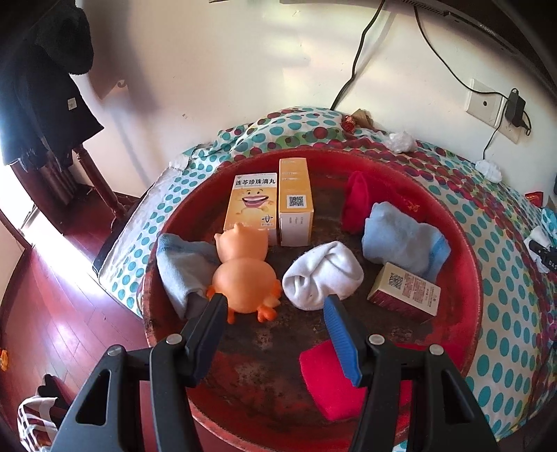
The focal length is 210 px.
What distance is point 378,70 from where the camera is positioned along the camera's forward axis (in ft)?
0.934

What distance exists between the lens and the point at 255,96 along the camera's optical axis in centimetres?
43.6

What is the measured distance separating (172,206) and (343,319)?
1.694 feet

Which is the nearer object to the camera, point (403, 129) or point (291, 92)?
point (403, 129)

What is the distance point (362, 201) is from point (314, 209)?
67 mm

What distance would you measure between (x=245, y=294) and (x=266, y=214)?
0.086m

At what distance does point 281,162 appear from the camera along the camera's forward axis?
0.225 m

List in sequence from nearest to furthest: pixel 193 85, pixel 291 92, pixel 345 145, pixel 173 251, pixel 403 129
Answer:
pixel 173 251, pixel 345 145, pixel 403 129, pixel 291 92, pixel 193 85

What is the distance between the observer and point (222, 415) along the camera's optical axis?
4.29 inches

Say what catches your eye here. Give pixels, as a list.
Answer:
- round red tray (467, 264)

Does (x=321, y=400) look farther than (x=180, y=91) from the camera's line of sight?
No

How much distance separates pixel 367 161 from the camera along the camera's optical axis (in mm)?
249

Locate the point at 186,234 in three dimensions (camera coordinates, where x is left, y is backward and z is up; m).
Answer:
(0.095, -0.215, 0.006)

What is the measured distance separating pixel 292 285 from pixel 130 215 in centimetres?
54.8

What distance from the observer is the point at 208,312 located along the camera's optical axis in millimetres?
92

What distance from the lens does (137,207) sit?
0.506 metres

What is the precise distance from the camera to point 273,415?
125 millimetres

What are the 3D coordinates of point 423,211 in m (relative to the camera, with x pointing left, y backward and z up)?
(-0.175, -0.206, 0.035)
